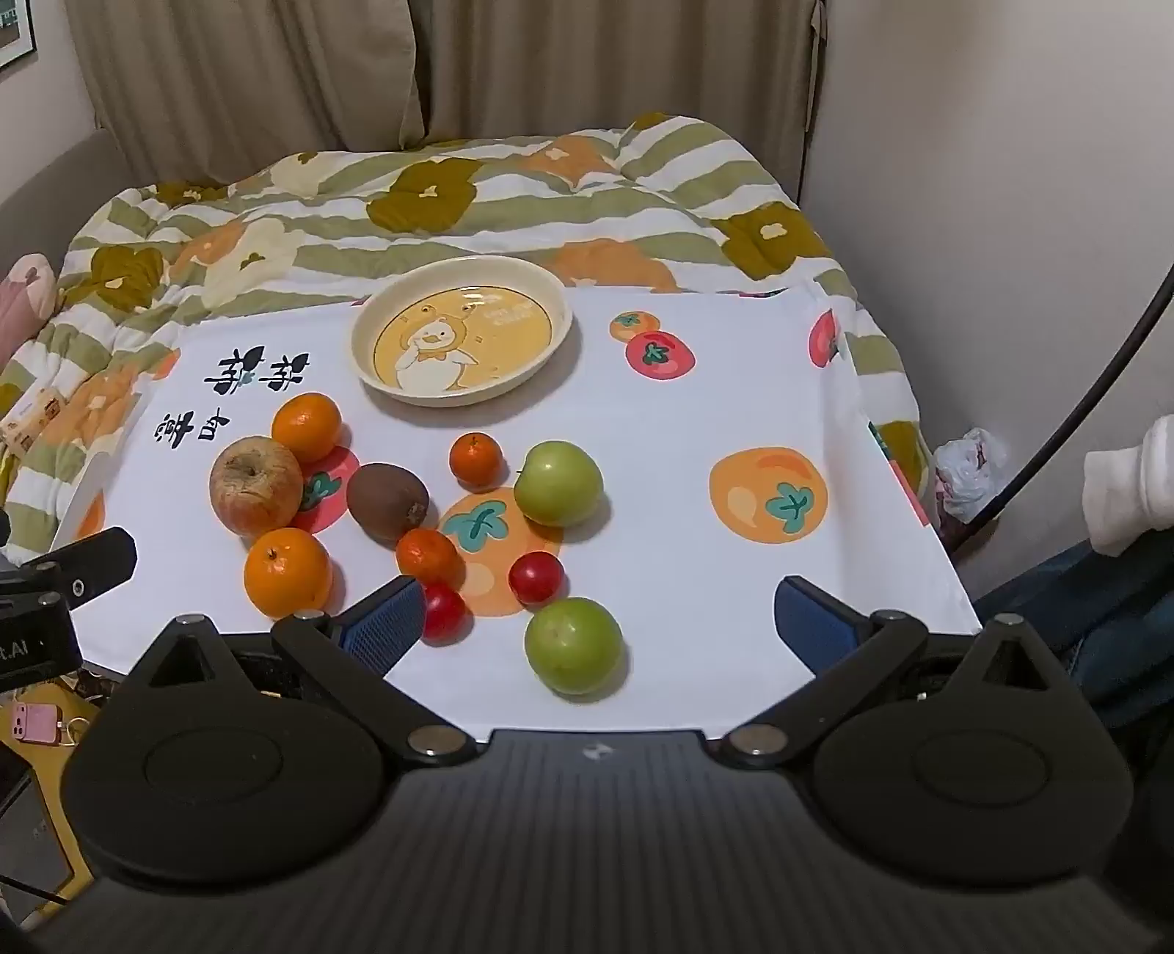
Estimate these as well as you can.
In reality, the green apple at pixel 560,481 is 0.051 metres wide.
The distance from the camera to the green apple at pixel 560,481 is 0.332 metres.
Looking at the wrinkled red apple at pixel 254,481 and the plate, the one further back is the plate.
